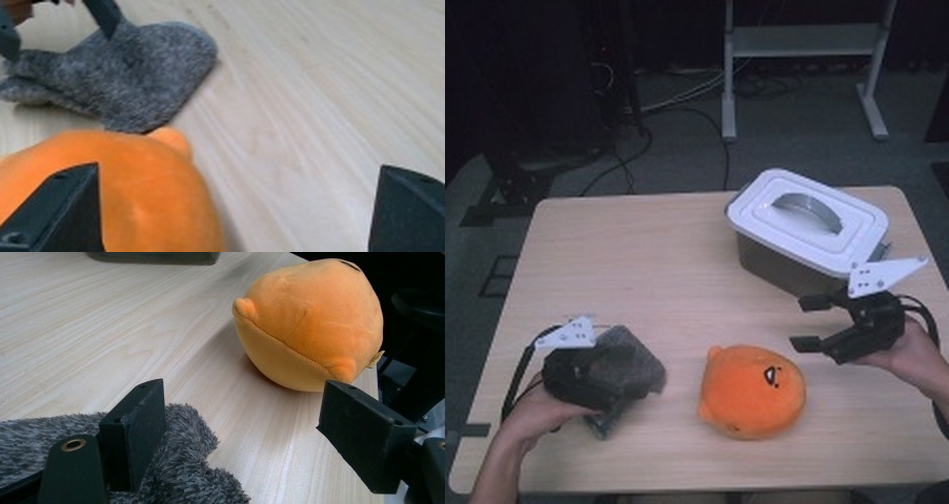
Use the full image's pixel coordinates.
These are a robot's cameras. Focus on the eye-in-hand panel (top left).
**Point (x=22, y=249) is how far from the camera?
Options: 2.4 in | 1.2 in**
2.4 in

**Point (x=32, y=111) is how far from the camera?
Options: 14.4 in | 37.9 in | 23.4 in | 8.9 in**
14.4 in

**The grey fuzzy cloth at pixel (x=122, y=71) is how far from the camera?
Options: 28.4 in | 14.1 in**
14.1 in

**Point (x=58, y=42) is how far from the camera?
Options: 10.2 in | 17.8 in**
17.8 in

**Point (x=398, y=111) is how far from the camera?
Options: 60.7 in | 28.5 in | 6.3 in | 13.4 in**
13.4 in

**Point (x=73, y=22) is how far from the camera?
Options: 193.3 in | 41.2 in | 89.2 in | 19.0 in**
19.0 in

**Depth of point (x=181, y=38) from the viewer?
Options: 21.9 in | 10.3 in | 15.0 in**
15.0 in

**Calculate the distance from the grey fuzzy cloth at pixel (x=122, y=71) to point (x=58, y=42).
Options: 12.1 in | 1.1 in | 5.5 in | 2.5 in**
5.5 in

